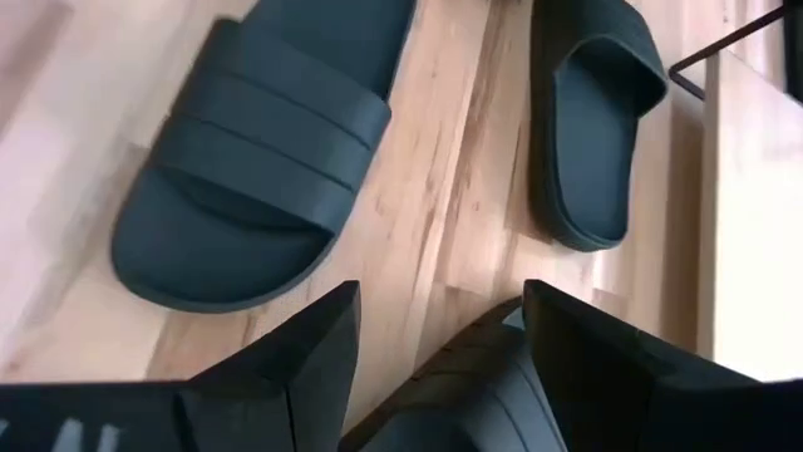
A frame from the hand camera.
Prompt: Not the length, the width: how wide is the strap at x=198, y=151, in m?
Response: 0.021

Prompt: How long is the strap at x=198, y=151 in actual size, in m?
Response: 0.084

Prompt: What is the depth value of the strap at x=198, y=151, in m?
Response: 0.163

